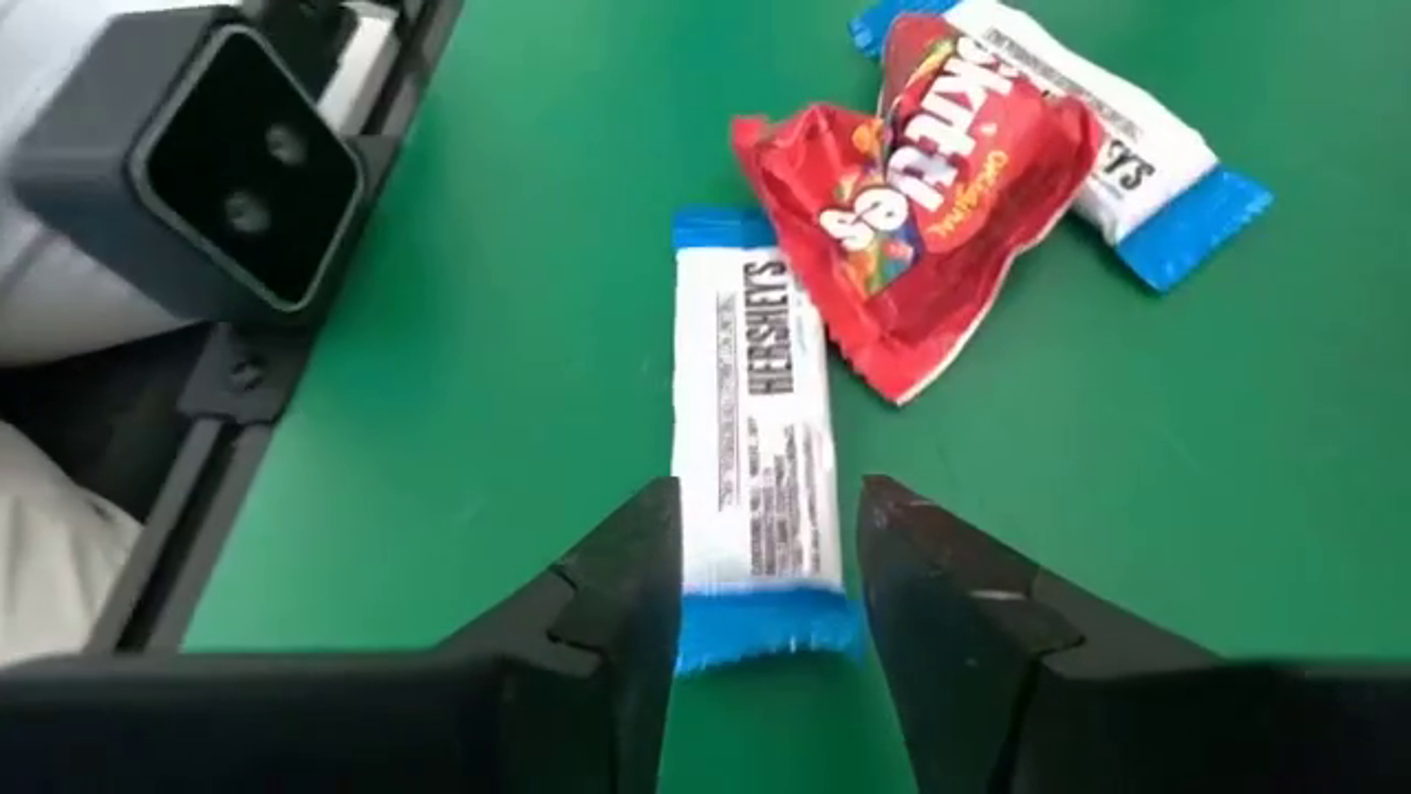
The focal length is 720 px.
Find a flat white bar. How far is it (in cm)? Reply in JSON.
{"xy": [752, 420], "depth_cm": 13.3}
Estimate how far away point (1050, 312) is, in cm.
15.2
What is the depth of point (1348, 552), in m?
0.126
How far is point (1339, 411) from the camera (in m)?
0.137
